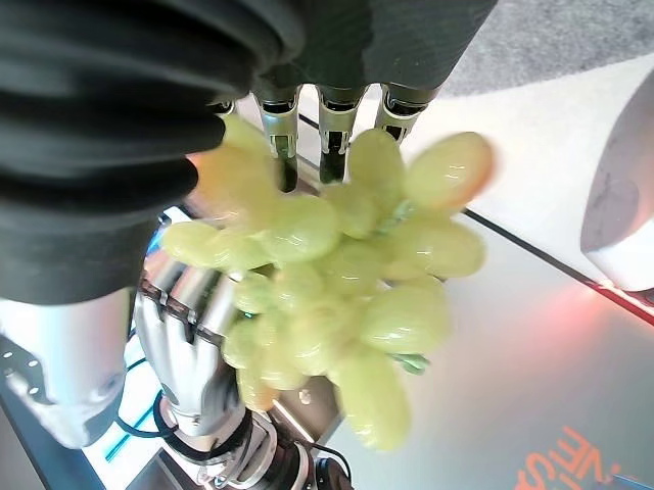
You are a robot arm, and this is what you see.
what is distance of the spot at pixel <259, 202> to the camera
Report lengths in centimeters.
11 cm
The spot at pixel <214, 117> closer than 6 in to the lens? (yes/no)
yes
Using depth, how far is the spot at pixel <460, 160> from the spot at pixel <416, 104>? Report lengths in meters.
0.03 m
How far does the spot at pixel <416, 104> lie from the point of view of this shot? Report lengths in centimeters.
11 cm
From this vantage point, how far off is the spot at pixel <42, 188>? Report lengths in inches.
2 in
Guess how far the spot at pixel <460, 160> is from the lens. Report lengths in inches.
4 in
